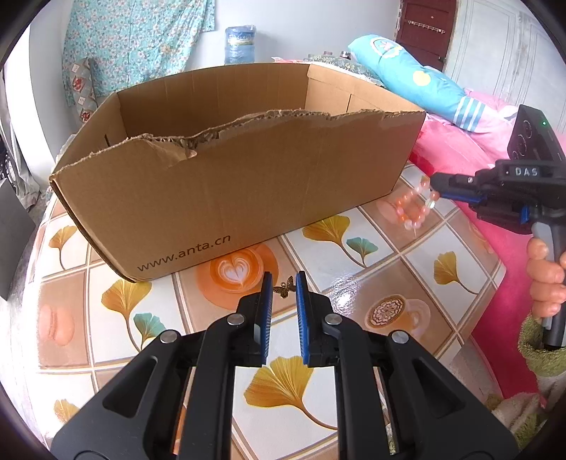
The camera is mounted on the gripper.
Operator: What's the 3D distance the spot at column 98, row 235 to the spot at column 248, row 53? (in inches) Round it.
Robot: Roughly 75 in.
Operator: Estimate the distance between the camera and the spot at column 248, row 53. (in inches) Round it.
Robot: Roughly 53 in.
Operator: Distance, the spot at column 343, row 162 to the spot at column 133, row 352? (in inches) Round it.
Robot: Roughly 8 in.
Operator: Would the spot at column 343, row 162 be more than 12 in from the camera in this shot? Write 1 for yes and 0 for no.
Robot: 0
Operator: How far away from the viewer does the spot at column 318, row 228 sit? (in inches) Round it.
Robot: Roughly 8 in.
